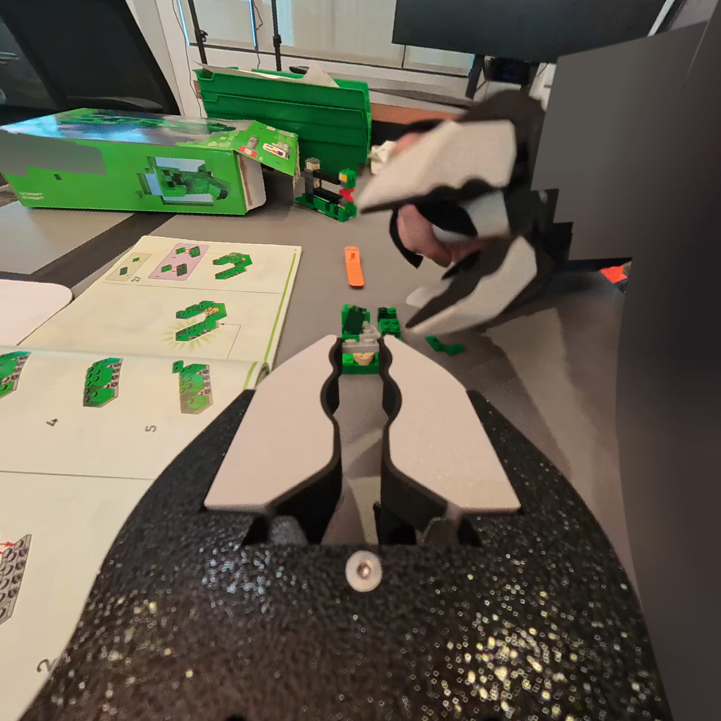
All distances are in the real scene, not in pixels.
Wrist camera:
How far apart, point to point, are the spot at column 253, row 183 and the spot at column 555, row 403? No need to be exact.
Answer:
Estimated: 43 centimetres.
Between the spot at column 555, row 403 and the spot at column 253, row 183, which is nearer the lens?
Answer:
It looks like the spot at column 555, row 403 is nearer.
Please compute the straight-line distance between the spot at column 204, row 177 and the spot at column 66, row 87. No need to be exact.
Answer:
They're about 97 centimetres apart.
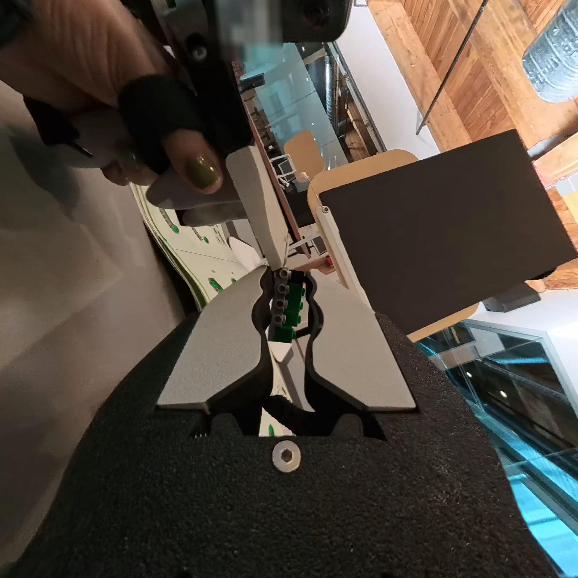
How far apart, point to point, are the spot at column 547, row 488 and the spot at column 492, row 576? No need to be exact.
Answer:
Estimated: 594 centimetres.
Between the spot at column 234, row 77 and the spot at column 346, row 117, which is nearer the lens?
Answer:
It looks like the spot at column 234, row 77 is nearer.
Please compute the straight-line distance between the spot at column 346, row 117 and the spot at column 520, row 101. No need to be exact.
Answer:
They're about 288 centimetres apart.
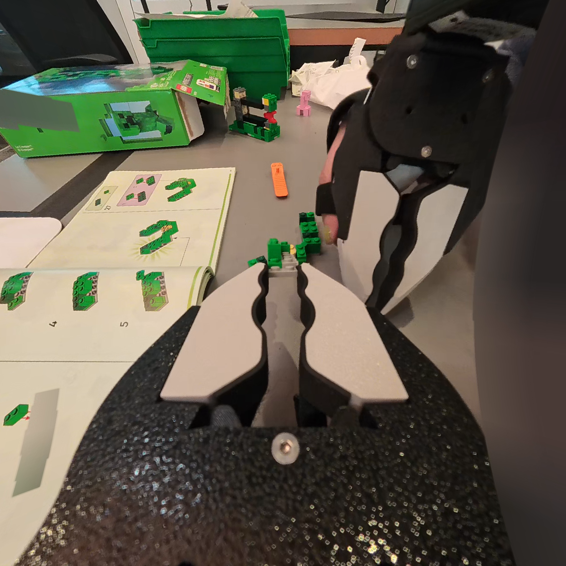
How far apart, point to point, are the spot at column 218, row 75 and the spot at column 340, row 400? No need to be exact.
Answer:
Estimated: 57 centimetres.
Between the spot at column 495, row 551 and the spot at column 340, row 400, which is nearer the lens?
Answer:
It looks like the spot at column 495, row 551 is nearer.
Please compute the straight-line distance between the spot at column 185, row 559 and the spot at column 276, row 374. No need to be exact.
Answer:
They're about 13 centimetres apart.
